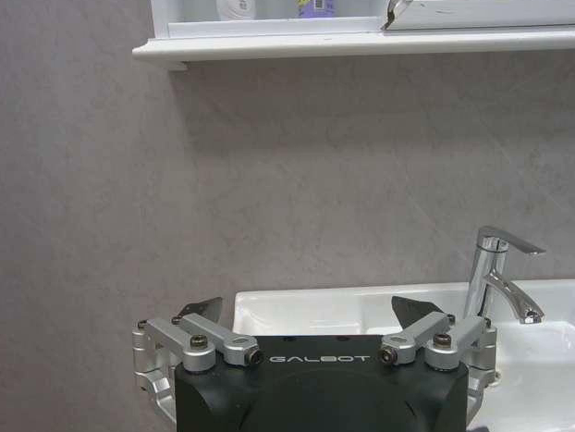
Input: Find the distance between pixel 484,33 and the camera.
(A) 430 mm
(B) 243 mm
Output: A
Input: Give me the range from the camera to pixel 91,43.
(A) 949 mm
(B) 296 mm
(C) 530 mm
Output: C
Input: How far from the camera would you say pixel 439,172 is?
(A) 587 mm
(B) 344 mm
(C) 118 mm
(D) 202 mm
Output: A
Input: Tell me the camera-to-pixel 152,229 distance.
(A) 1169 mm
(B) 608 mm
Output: B
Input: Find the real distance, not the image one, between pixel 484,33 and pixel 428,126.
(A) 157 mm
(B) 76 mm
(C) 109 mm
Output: A
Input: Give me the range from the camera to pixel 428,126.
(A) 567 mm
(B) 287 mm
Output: A
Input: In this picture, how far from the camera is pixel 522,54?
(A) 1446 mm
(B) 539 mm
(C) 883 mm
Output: B
